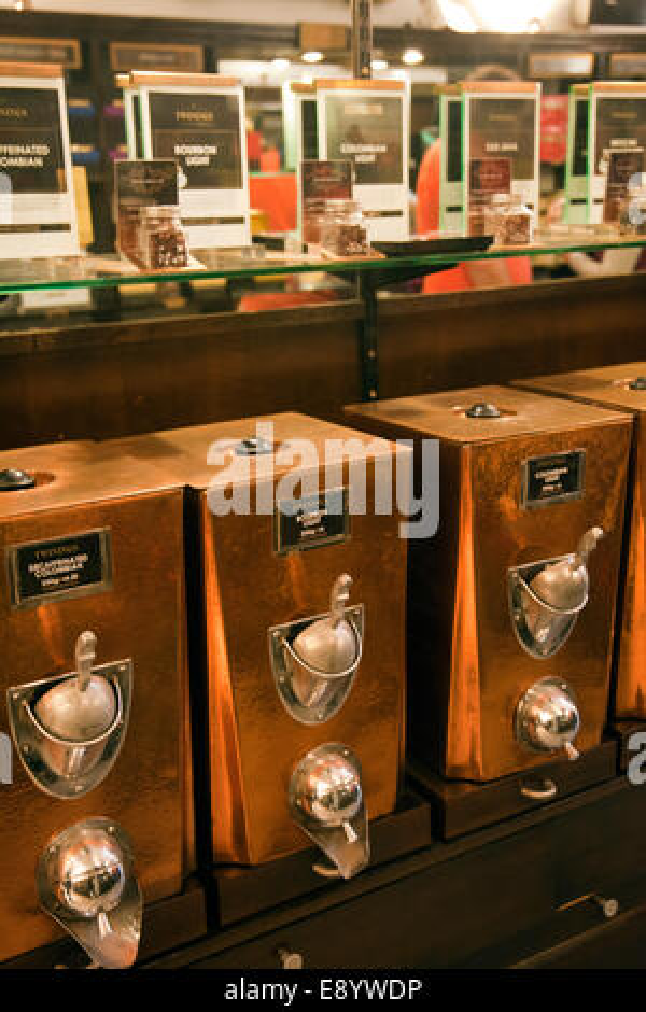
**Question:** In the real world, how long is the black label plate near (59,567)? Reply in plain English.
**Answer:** Maybe 0.11m.

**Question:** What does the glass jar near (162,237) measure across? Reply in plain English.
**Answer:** Looks like 0.05m.

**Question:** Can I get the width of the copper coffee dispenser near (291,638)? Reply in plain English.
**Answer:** Close to 0.24m.

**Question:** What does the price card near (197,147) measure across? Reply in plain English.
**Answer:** Best guess: 0.14m.

